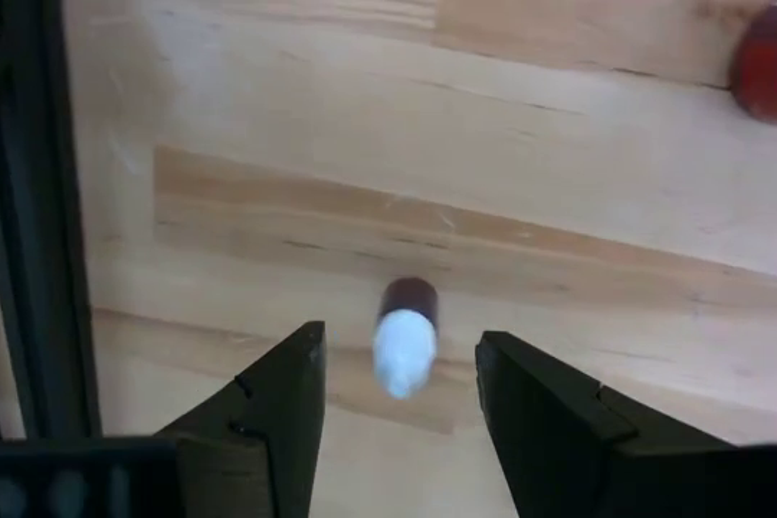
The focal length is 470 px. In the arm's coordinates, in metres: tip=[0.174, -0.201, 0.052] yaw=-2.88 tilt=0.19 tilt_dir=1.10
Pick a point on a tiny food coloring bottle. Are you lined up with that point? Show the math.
Tiny food coloring bottle: at (402, 334)
Going straight down, the gripper lands at: (416, 234)
Gap right in the picture ≈ -0.002 m
Gap up in the picture ≈ -0.018 m
Picture right, in the arm's axes = (cos(yaw), sin(yaw)) = (cos(-2.88), sin(-2.88)) = (-0.966, -0.259)
Picture up, in the arm's axes = (-sin(yaw), cos(yaw)) = (0.259, -0.966)
Move = gap right · picture right + gap up · picture up = -0.002 · (-0.966, -0.259) + (-0.018) · (0.259, -0.966) = (-0.003, 0.018) m
New position = tip + move = (0.174, -0.201) + (-0.003, 0.018) = (0.171, -0.183) m
Distance to move = √((-0.003)² + 0.018²) = 0.018 m
Lined up (within 0.02 m)? 0.018 < 0.02, so yes
